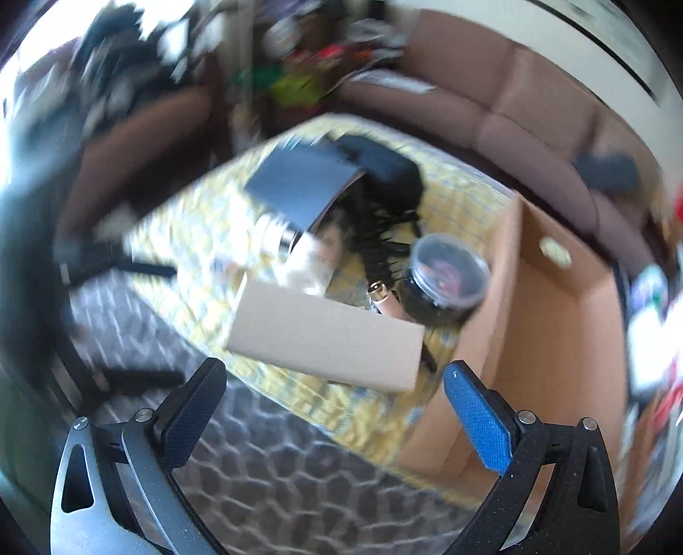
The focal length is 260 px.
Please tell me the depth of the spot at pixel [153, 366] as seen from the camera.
197 mm.
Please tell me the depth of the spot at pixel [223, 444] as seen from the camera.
173 mm.
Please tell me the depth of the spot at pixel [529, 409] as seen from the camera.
205 mm.
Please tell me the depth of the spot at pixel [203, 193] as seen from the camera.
330 mm.
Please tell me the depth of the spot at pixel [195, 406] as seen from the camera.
77 mm.
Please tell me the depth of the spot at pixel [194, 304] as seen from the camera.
238 mm.
